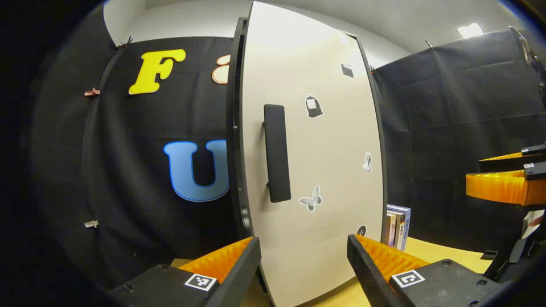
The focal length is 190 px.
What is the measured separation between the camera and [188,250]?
72.3 centimetres

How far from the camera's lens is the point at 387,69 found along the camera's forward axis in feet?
3.552

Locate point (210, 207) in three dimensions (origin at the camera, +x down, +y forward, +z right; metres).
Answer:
(0.275, 0.768, -0.293)

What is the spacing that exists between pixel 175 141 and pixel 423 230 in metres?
1.564

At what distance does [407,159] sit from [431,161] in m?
0.176

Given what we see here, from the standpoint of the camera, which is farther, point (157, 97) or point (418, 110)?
point (418, 110)

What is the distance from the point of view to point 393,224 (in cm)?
56.4

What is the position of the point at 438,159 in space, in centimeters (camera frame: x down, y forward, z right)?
(4.6, 77.5, 99.9)

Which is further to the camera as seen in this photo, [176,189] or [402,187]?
[402,187]

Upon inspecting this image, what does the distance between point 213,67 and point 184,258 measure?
3.788ft

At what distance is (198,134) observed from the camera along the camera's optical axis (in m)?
0.797

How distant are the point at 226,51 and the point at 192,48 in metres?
0.223

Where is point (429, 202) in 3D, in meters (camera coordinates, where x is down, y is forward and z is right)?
(0.365, 0.800, 0.975)

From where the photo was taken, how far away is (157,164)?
28.69 inches

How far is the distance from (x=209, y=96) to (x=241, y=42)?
1.716ft

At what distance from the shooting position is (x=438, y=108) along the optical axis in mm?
760

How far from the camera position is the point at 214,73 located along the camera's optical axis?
2.862 feet

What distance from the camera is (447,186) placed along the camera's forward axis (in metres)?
0.701

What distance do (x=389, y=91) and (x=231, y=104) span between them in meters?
1.273

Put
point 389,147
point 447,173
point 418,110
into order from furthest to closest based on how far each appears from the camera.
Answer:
point 389,147
point 418,110
point 447,173

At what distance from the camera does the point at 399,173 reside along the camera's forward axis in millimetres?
1028

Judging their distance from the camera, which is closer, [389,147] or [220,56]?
[220,56]

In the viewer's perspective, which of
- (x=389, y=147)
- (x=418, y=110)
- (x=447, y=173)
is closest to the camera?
(x=447, y=173)
